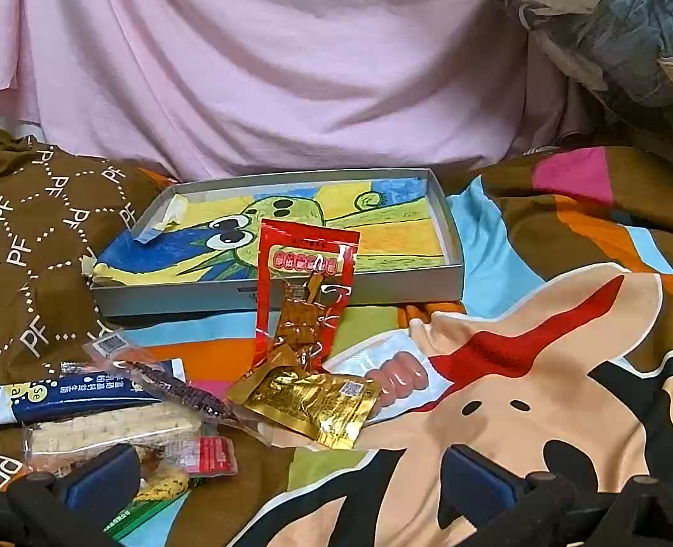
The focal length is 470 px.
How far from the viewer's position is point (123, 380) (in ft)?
1.031

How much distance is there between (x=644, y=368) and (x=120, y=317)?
1.481 ft

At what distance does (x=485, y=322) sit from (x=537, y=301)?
0.048 metres

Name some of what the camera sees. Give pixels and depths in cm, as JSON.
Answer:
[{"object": "snacks", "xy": [135, 415], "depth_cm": 29.1}, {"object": "soft blanket", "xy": [572, 401], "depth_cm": 26.1}]

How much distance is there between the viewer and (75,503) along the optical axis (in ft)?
0.254

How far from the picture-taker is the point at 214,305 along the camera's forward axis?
40.5 centimetres

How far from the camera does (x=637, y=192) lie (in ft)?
1.345

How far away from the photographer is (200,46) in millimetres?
616

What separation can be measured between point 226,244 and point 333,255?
0.592 feet

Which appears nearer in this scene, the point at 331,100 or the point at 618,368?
the point at 618,368

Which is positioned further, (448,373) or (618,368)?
(448,373)

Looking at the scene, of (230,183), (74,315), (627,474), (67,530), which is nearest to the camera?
(67,530)

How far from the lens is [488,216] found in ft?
1.553

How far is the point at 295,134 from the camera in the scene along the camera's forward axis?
24.17 inches

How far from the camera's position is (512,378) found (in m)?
0.310

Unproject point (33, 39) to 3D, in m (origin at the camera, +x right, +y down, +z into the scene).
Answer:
(-0.452, -0.387, 0.559)

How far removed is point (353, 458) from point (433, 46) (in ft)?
1.860

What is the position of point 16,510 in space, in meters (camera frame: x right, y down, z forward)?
(-0.058, 0.042, 0.063)
